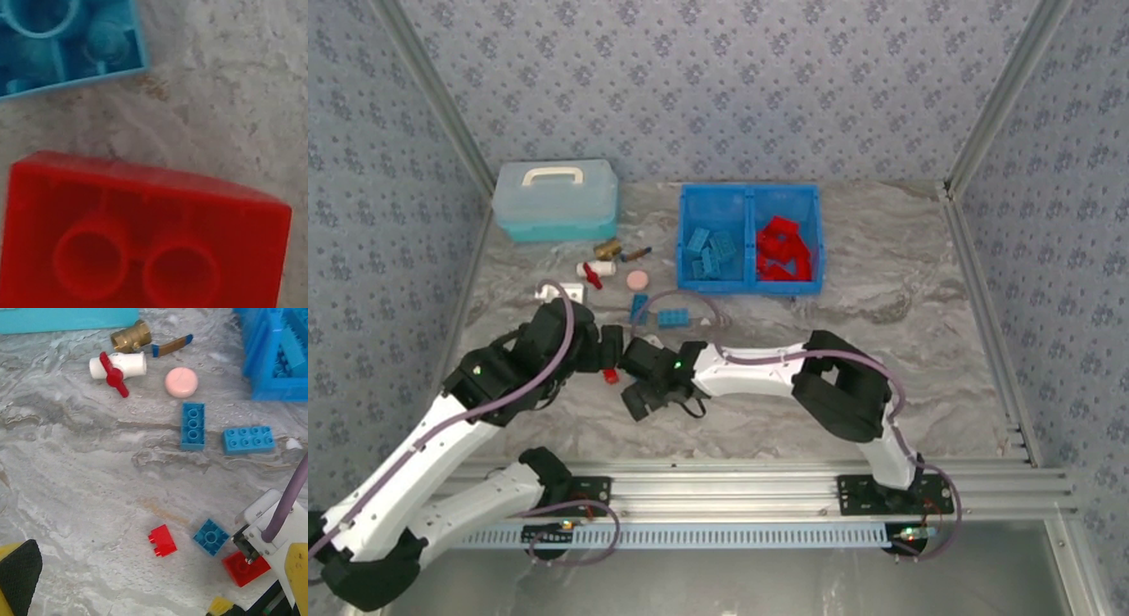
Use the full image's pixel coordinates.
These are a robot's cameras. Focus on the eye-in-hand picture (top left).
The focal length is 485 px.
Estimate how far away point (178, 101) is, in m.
0.103
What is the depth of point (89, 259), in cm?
8.7
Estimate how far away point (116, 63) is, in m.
0.091
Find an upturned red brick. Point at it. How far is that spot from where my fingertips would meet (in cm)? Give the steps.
Where the fingertips would meet: at (110, 291), depth: about 9.3 cm
Upturned red brick: at (140, 270), depth: about 8.6 cm
Forward = object depth - fingertip depth = 8.6 - 9.3 = -0.7 cm
Right of the fingertips: about 0.5 cm
Down from the fingertips: about -0.6 cm
Straight-line distance = sqrt(forward^2 + right^2 + down^2) = sqrt((-0.7)^2 + 0.5^2 + (-0.6)^2) = 1.0 cm
